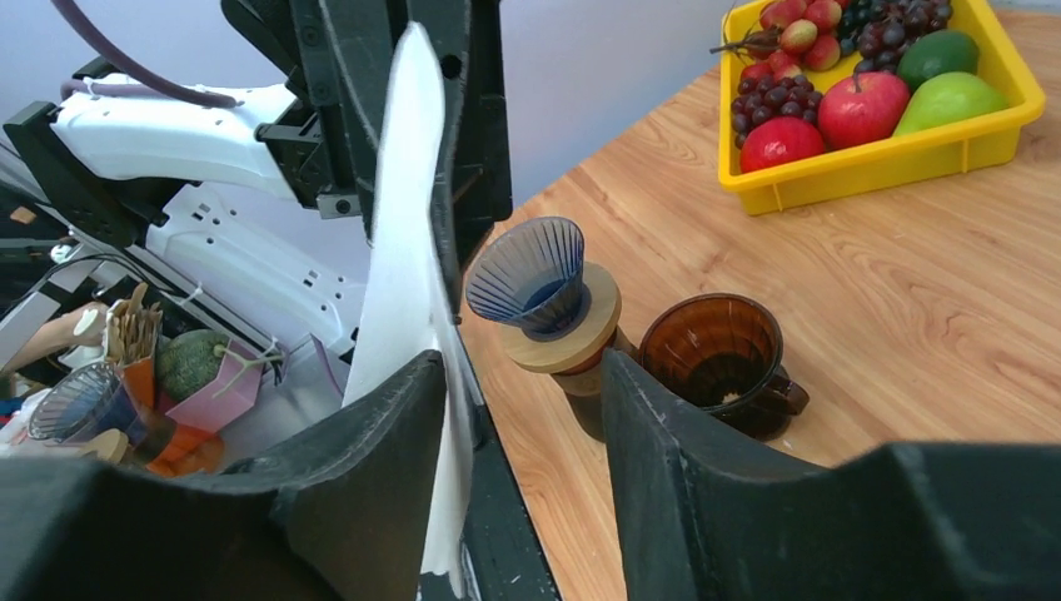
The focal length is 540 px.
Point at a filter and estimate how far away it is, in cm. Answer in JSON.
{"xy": [524, 294], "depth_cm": 40.0}
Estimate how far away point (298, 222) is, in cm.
77.9
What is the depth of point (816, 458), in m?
0.388
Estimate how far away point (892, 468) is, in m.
0.035
